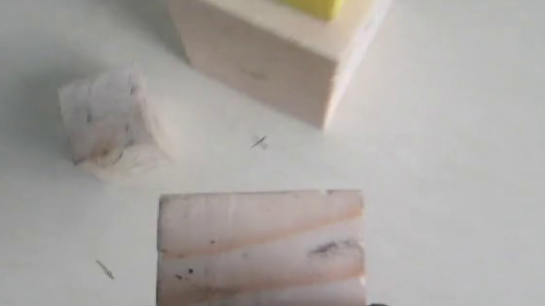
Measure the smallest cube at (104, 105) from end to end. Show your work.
Actual size ≈ 4.0 cm
Edge pixels: (97, 76), (119, 158)
Apparent size = √((119 - 97)² + (158 - 76)²) = 85 px
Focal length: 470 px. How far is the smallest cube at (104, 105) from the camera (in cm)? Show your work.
Depth = focal length · actual size / apparent size = 470 · 4.0 / 85 = 22.1 cm
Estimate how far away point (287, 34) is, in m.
0.175
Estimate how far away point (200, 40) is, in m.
0.217
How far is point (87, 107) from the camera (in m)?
0.224
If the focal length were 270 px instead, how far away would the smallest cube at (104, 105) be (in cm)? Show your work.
Depth = focal length · actual size / apparent size = 270 · 4.0 / 85 = 12.7 cm
